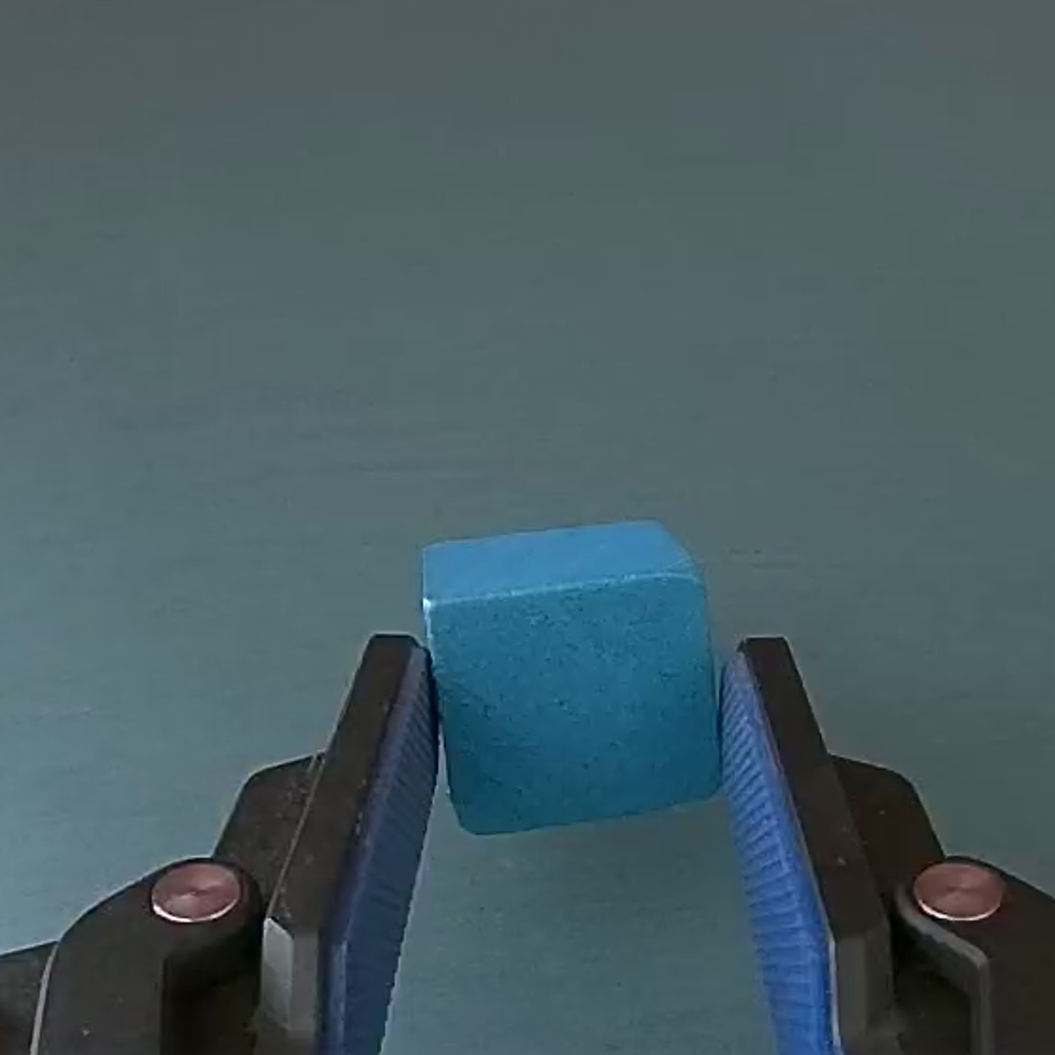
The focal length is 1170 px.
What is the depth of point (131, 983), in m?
0.068
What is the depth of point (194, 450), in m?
0.203
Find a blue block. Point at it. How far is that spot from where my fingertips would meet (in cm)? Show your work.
Where the fingertips would meet: at (587, 669), depth: about 13.1 cm
Blue block: at (577, 689), depth: about 12.3 cm
Forward = object depth - fingertip depth = 12.3 - 13.1 = -0.8 cm
Right of the fingertips: about -0.1 cm
Down from the fingertips: about 0.0 cm
Distance = sqrt(forward^2 + right^2 + down^2) = sqrt((-0.8)^2 + (-0.1)^2 + 0.0^2) = 0.8 cm
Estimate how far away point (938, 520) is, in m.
0.178
